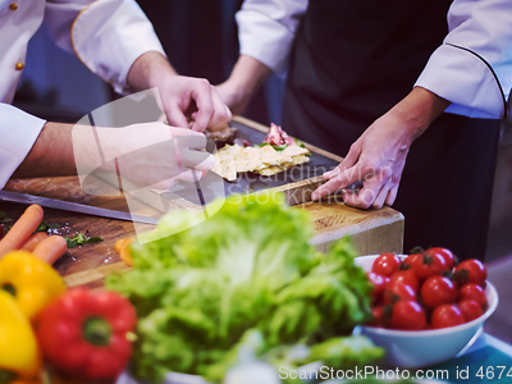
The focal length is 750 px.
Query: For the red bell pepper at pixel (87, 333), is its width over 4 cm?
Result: Yep
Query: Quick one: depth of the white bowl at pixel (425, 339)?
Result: 69.1 cm
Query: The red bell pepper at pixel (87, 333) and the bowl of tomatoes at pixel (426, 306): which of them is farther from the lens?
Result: The bowl of tomatoes
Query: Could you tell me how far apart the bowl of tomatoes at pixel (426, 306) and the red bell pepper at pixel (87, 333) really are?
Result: 33.7 cm
